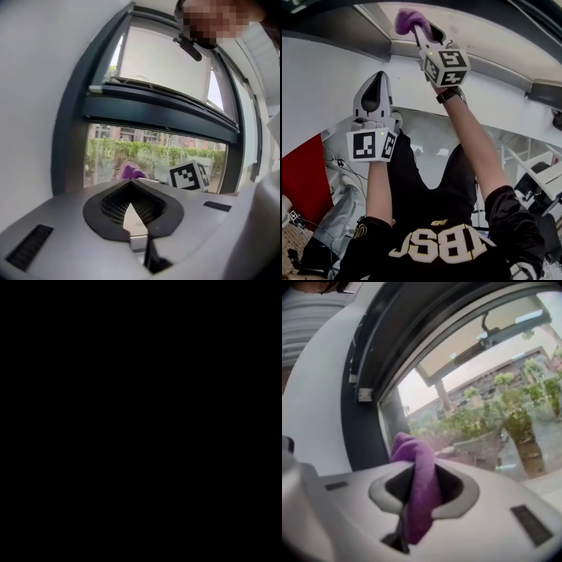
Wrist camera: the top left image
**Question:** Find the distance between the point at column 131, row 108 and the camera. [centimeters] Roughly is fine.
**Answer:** 21 cm

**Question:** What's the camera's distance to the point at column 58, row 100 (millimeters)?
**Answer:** 123 mm

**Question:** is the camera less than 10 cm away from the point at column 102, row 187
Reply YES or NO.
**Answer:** YES

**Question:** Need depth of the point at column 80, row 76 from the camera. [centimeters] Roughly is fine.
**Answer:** 14 cm

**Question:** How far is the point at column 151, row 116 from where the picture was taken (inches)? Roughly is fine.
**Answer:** 9 in

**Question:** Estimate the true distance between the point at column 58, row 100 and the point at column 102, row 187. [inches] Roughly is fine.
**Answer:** 8 in

